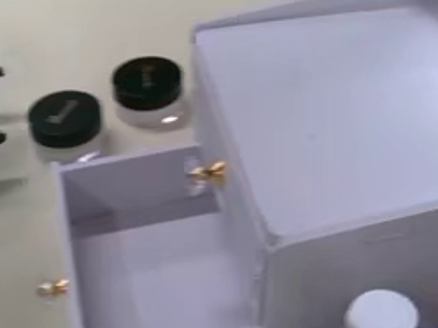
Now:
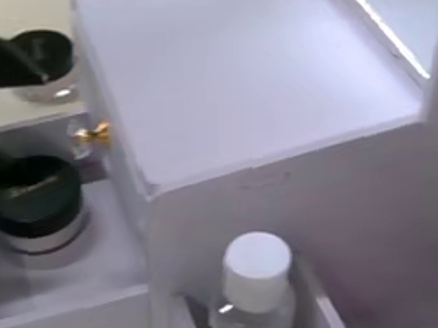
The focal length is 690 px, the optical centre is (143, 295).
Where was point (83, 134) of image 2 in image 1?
[199, 172]
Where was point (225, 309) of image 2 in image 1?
out of view
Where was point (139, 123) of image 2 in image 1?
[261, 170]
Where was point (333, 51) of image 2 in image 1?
out of view
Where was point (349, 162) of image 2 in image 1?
out of view
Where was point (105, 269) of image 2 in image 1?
[212, 304]
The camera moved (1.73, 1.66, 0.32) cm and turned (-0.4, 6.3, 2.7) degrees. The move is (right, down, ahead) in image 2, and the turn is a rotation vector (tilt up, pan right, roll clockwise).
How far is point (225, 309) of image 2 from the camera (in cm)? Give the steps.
Same point in image 1: out of view, so can't triangulate
Depth ≈ 27.9 cm
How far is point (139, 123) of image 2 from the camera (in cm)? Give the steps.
Same point in image 1: (261, 170)
Lens distortion: small
With the camera's turn undone = (261, 170) rotated by (0.4, -6.3, -2.7) degrees = (178, 163)
Parallax in y = 163 - 123 = 40 px
Pixels from centre = 163 - 295 = -132 px
Depth = (focal length * move down - pixels from centre * move ahead) / parallax = (690 * 1.66 - (-132) * 0.32) / 40 = (1145.4 - (-42.24)) / 40 = 1187.64 / 40 = 29.7 cm
